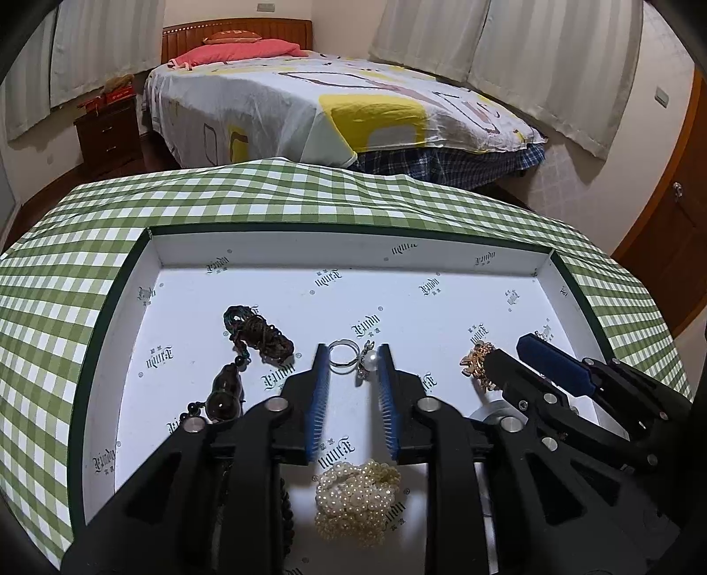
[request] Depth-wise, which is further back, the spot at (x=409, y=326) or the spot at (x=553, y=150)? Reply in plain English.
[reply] The spot at (x=553, y=150) is more distant.
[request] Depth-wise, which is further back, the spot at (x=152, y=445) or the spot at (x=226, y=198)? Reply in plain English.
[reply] The spot at (x=226, y=198) is more distant.
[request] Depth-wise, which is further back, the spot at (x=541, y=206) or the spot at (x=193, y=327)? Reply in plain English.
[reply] The spot at (x=541, y=206) is more distant.
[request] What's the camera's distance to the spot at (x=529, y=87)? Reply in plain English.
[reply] Close to 914 mm.
